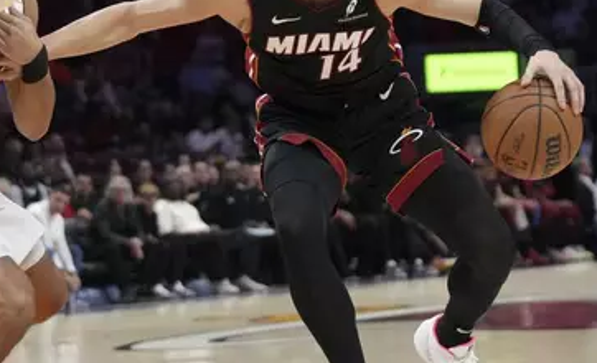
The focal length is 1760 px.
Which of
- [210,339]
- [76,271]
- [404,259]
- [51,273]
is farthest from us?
[404,259]

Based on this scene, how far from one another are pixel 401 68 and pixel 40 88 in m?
1.34

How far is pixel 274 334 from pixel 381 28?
21.1 feet

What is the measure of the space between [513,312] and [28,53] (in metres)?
8.38

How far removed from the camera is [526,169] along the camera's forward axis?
6.02 m

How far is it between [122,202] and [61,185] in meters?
0.66

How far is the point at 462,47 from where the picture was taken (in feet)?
85.3

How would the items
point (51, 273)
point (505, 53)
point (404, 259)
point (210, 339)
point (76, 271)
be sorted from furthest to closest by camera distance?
1. point (505, 53)
2. point (404, 259)
3. point (76, 271)
4. point (210, 339)
5. point (51, 273)

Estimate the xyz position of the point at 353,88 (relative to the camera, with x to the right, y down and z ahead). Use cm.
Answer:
(19, -32, 602)

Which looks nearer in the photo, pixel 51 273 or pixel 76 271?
pixel 51 273

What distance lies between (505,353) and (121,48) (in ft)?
51.2

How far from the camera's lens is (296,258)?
5565mm

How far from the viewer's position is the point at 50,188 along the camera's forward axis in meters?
17.7

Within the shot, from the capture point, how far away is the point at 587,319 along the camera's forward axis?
1213cm

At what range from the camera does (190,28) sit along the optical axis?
25567 millimetres

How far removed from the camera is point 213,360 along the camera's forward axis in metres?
10.2

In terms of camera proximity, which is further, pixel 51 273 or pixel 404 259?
pixel 404 259

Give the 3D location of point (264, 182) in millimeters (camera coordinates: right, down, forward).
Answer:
(-113, 3, 5920)

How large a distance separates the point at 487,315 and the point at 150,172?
743 centimetres

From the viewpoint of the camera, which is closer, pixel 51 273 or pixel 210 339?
pixel 51 273

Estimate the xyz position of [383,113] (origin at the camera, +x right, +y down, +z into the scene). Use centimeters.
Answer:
(29, -24, 608)

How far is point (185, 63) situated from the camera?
993 inches

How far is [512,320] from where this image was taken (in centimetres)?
1235
